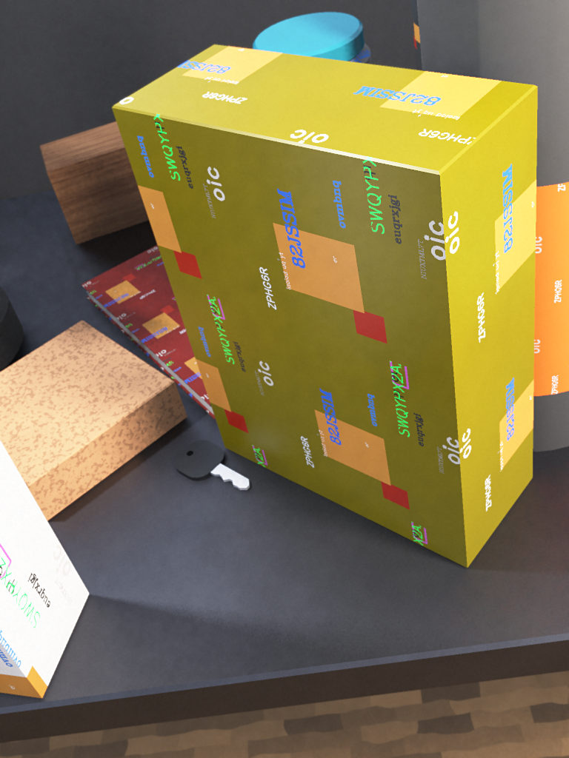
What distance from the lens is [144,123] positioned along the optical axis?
1.118 ft

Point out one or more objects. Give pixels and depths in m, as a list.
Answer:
- box [354,275]: 0.316 m

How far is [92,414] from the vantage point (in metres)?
0.479

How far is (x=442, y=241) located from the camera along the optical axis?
277mm

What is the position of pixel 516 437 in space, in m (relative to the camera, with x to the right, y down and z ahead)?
(0.106, 0.027, 0.389)

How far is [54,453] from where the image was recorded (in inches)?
18.14

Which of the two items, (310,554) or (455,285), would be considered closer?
(455,285)

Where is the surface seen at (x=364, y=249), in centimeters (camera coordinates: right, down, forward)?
(2.9, -4.6, 30.3)

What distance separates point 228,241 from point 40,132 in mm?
830

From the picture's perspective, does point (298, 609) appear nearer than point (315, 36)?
Yes

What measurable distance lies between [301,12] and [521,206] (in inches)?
30.84

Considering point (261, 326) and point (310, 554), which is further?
point (310, 554)

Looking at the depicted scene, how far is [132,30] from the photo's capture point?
3.308ft

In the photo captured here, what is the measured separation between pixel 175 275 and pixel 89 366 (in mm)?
138

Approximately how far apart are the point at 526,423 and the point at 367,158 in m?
0.172

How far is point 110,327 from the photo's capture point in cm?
59.2

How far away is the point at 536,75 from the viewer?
1.011 feet

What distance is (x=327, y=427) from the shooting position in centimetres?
39.6
